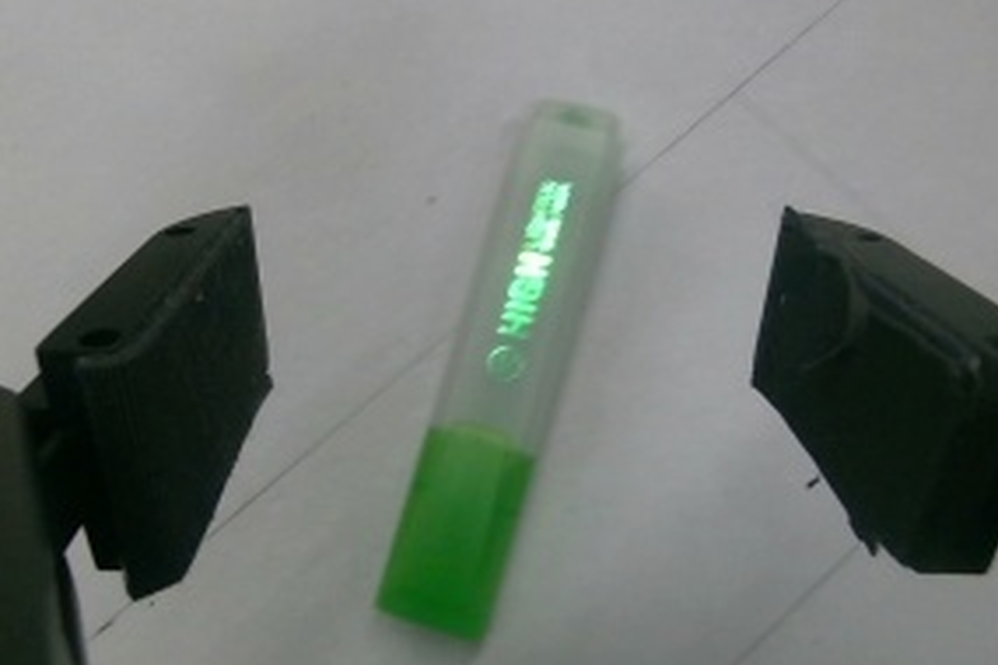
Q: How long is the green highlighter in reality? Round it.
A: about 0.12 m
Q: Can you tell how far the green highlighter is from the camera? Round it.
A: about 0.17 m
